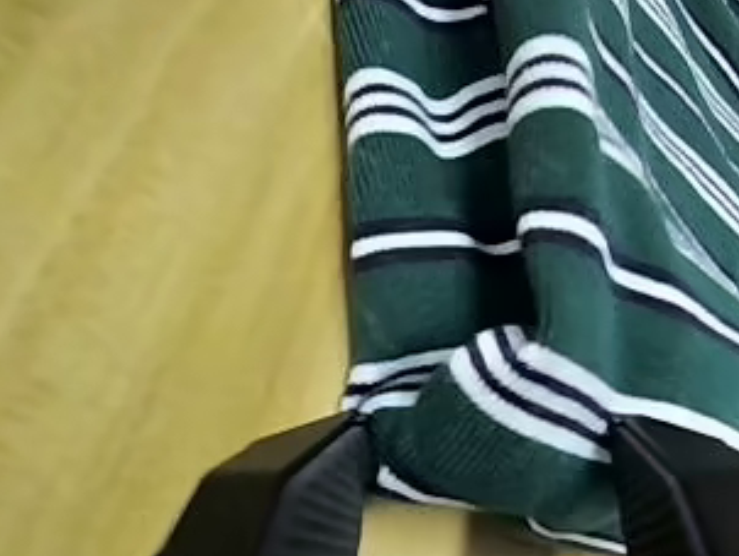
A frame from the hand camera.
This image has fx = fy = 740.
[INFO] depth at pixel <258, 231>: 12.2 centimetres.
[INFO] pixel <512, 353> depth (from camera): 9.7 centimetres.
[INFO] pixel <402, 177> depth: 12.5 centimetres.
